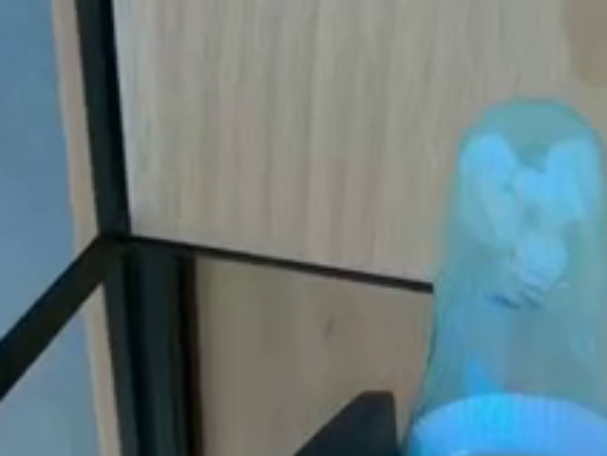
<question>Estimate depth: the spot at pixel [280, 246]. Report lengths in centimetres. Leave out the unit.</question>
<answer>21.2</answer>
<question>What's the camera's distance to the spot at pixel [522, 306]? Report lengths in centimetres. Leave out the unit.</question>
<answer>9.4</answer>
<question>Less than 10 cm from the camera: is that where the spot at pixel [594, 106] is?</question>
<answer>No.</answer>
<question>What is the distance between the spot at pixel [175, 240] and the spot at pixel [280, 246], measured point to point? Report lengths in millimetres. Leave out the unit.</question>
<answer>26</answer>
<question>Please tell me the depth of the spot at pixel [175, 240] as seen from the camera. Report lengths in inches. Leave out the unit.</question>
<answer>8.7</answer>
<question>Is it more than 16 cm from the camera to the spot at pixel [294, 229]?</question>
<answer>Yes.</answer>
